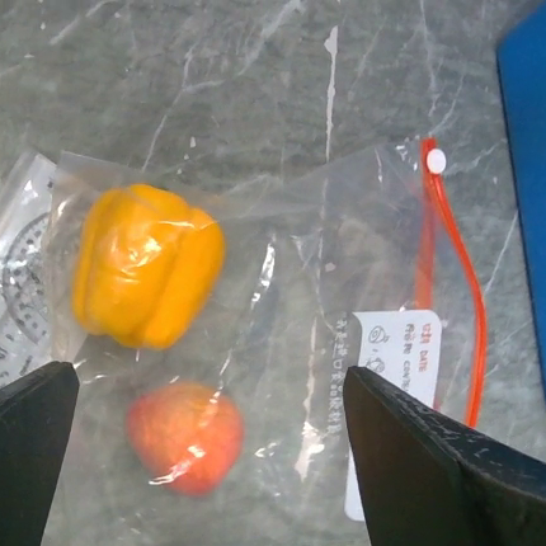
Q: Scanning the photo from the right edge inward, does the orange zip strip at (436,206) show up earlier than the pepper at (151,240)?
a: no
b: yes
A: b
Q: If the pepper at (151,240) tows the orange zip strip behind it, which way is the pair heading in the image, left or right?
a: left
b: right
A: a
